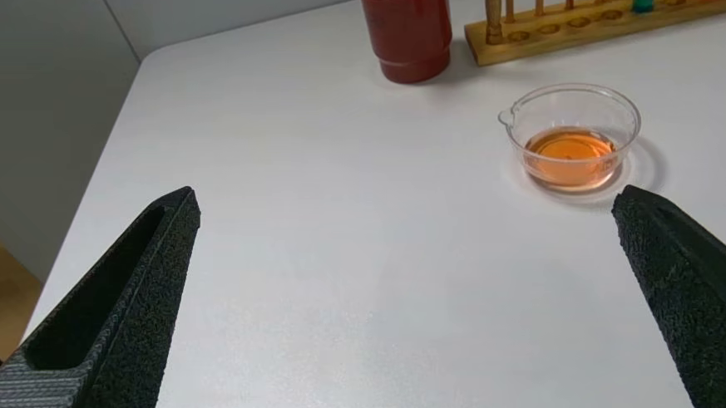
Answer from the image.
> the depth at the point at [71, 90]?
30.3 inches
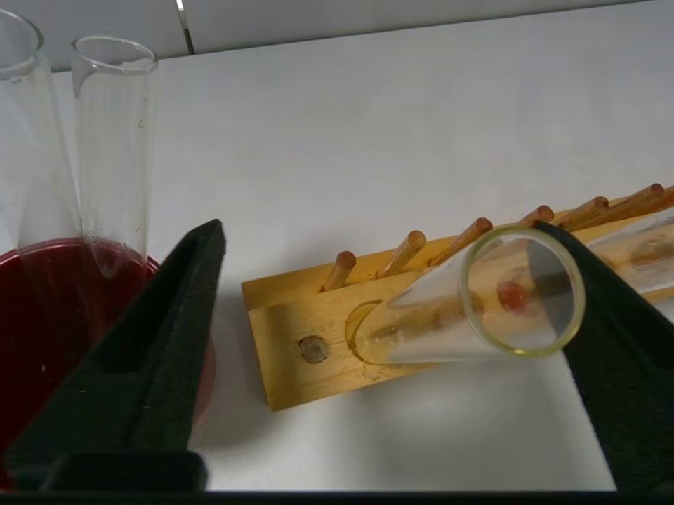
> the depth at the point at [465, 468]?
9.1 inches
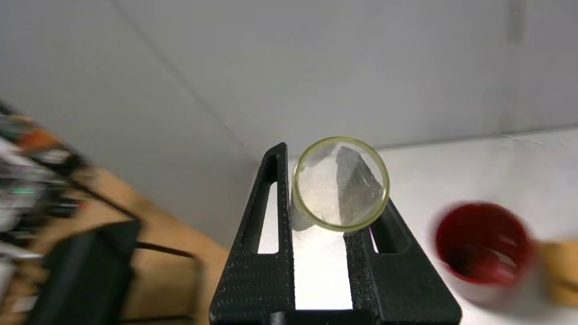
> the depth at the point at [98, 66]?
19.0 inches
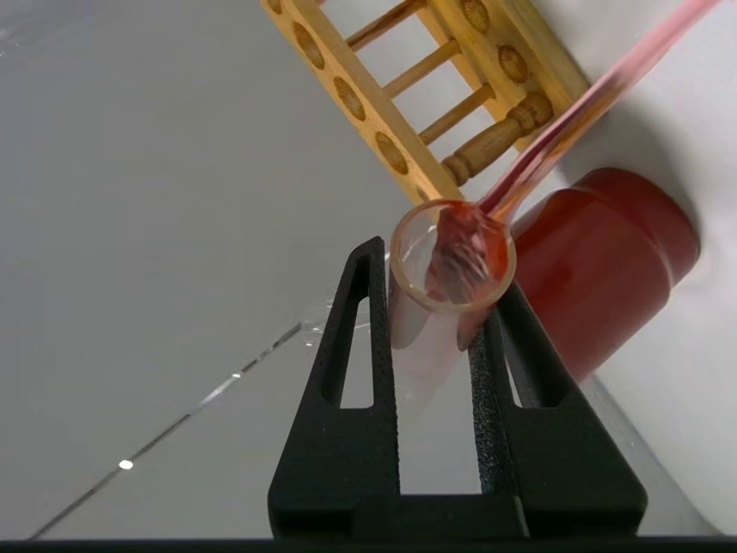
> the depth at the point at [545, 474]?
2.7 inches
